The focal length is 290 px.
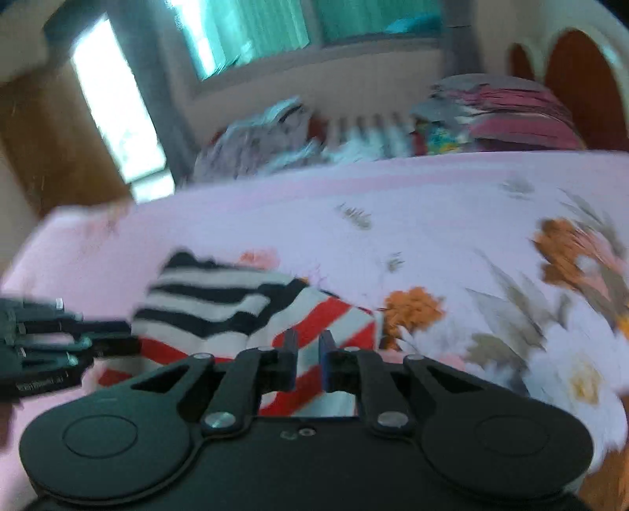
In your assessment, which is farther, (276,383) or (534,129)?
(534,129)

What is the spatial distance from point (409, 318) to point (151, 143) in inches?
159.85

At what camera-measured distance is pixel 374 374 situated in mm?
80

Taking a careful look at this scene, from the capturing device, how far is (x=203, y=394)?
7.3 centimetres

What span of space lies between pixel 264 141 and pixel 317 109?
0.534m

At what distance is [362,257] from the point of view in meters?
0.292

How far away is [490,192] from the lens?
0.310m

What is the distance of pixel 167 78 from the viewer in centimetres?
147.5

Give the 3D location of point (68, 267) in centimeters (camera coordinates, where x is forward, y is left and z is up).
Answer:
(45.3, 49.8, 0.2)

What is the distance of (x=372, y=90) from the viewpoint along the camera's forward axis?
56.87 inches

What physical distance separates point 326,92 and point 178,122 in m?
0.994

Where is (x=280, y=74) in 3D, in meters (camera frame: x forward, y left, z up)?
(1.450, 0.174, 1.143)

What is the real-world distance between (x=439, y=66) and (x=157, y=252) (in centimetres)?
174.8

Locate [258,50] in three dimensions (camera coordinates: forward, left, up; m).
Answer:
(1.528, 0.342, 1.449)

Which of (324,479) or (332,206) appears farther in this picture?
(332,206)

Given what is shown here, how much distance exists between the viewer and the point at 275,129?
1.252m

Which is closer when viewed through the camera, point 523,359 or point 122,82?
point 523,359

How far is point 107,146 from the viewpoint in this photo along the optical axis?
202.7cm

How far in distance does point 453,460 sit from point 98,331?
0.244m

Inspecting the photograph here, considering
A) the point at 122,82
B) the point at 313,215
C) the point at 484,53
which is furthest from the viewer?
the point at 122,82

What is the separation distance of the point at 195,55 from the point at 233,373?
6.894 feet

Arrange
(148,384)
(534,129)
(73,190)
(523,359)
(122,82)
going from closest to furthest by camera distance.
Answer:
(148,384) → (523,359) → (534,129) → (73,190) → (122,82)

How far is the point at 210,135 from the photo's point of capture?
174.1 centimetres
